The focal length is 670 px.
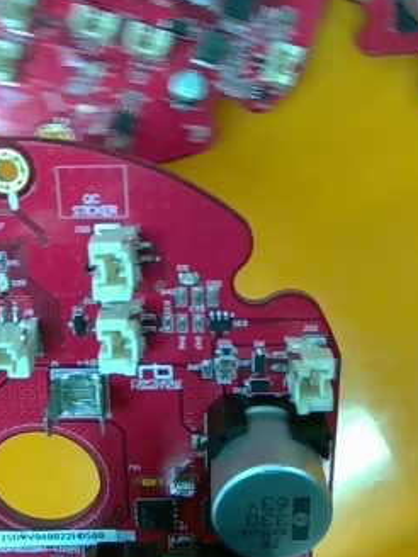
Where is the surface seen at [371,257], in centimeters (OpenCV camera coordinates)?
(4.1, -0.6, 17.0)

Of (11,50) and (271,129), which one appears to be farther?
(271,129)

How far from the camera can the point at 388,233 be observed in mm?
168

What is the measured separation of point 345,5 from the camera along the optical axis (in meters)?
0.147

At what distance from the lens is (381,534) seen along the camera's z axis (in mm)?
202

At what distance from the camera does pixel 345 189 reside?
16.4 centimetres

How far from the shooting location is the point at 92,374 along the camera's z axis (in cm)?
10.4

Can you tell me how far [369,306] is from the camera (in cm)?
17.5

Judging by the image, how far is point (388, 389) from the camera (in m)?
0.184

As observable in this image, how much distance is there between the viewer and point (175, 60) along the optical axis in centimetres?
14.0

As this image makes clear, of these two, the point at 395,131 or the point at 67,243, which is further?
the point at 395,131

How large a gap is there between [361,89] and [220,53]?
0.037 m

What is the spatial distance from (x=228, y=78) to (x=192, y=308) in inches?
2.48

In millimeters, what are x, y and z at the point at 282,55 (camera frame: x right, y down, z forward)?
(16, -47, 140)

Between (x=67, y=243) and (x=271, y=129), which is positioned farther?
(x=271, y=129)

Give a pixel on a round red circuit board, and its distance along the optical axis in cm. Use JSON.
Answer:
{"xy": [12, 279], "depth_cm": 9.9}

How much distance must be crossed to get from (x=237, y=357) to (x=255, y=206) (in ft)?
0.222

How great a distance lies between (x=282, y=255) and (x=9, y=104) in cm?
7.5
